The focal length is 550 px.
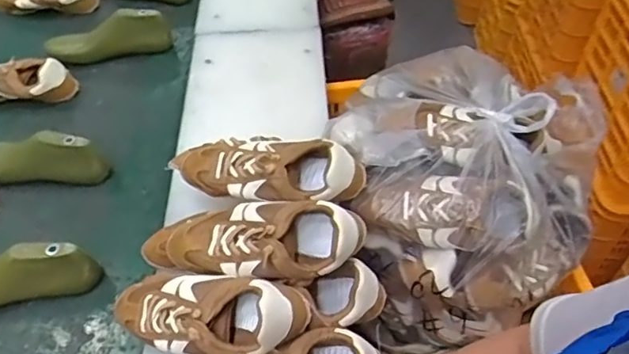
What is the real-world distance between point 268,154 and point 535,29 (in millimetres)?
1333

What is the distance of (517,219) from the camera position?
0.673m

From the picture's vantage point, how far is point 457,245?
2.262ft

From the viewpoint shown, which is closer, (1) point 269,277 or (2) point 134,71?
(1) point 269,277

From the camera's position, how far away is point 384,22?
149.3 centimetres

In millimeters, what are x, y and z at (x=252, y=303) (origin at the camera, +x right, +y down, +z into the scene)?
(-69, 142, 617)

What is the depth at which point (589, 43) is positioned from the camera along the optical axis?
1375 millimetres

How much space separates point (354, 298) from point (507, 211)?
0.720ft

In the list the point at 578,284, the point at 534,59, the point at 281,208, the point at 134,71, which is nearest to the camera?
the point at 281,208

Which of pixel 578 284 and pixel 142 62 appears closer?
pixel 578 284

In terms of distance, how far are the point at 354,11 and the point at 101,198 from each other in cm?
84.8

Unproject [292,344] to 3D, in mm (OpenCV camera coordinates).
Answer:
(-24, 179, 589)

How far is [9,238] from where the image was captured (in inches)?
32.65

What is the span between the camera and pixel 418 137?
2.351 feet

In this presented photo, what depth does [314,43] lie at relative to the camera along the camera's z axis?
1.045 metres

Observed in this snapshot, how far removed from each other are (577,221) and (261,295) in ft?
1.576

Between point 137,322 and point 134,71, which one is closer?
point 137,322

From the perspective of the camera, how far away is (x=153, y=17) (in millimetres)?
1073

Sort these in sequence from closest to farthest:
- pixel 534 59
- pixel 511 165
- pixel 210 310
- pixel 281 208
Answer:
pixel 210 310 < pixel 281 208 < pixel 511 165 < pixel 534 59

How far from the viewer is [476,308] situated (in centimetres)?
70.4

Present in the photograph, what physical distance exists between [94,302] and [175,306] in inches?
7.93

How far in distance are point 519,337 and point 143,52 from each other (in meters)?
0.927

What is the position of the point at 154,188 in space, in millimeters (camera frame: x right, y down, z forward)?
(-251, 19, 864)
